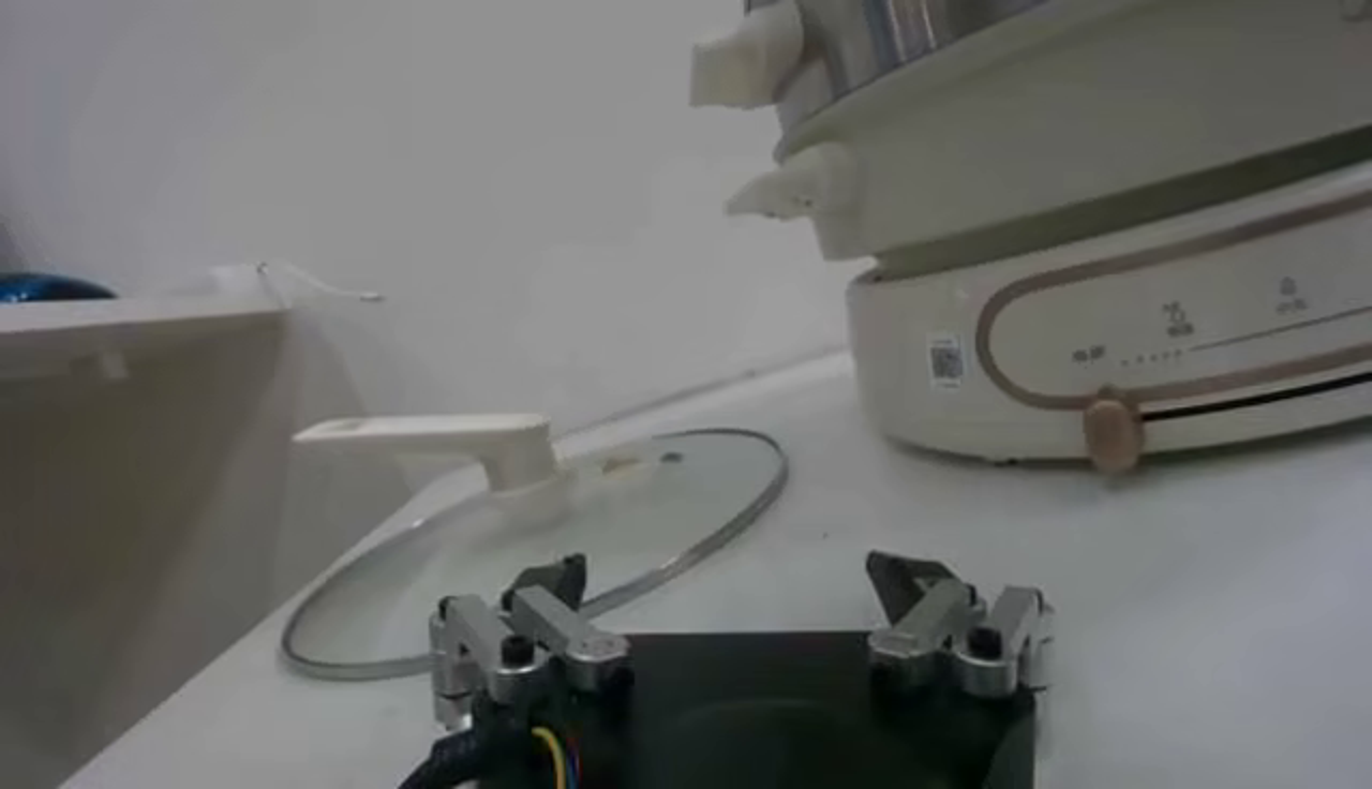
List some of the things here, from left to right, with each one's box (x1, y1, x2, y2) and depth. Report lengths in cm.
1. blue object: [0, 272, 116, 304], 49.4 cm
2. glass pot lid: [281, 429, 787, 680], 37.9 cm
3. white electric cooker: [692, 0, 1372, 472], 23.7 cm

